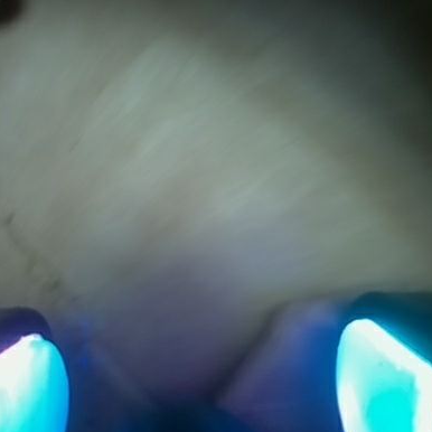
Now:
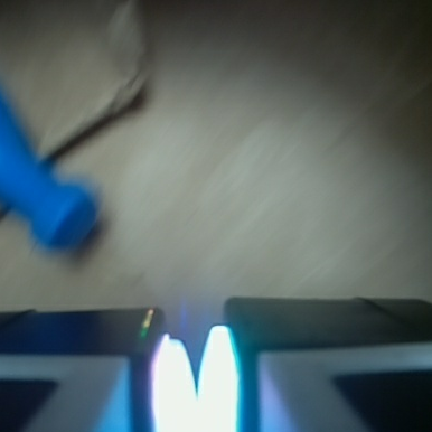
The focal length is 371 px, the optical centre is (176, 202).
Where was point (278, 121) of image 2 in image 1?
[176, 38]
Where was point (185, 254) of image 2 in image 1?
[58, 195]
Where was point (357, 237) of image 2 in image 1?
[260, 180]
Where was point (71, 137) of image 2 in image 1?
out of view
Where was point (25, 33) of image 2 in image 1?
out of view
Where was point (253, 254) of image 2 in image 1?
[139, 197]
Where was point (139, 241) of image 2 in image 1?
[4, 178]
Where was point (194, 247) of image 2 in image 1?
[69, 188]
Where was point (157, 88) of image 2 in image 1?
out of view
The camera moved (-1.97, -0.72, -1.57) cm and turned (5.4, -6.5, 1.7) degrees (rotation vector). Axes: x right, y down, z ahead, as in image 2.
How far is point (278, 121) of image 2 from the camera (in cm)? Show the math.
Match in image 1: (176, 38)
Lens distortion: small
With the camera's turn undone = (176, 38) rotated by (-5.4, 6.5, -1.7) degrees = (213, 77)
Parallax in x = 213 − 278 = -65 px
Pixels from centre = 213 − 176 = 37 px
Depth = (focal length × move right − pixels from centre × move ahead) ÷ parallax = (371 × (-1.97) − 37 × (-1.57)) ÷ (-65) = (-730.87 − (-58.09)) ÷ (-65) = -672.78 ÷ (-65) = 10.4 cm
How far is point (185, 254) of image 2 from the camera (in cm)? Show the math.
Match in image 1: (58, 195)
Lens distortion: small
With the camera's turn undone = (58, 195) rotated by (-5.4, 6.5, -1.7) degrees = (103, 233)
Parallax in x = 103 − 185 = -82 px
Pixels from centre = 103 − 176 = -73 px
Depth = (focal length × move right − pixels from centre × move ahead) ÷ parallax = (371 × (-1.97) − (-73) × (-1.57)) ÷ (-82) = (-730.87 − 114.61) ÷ (-82) = -845.48 ÷ (-82) = 10.3 cm
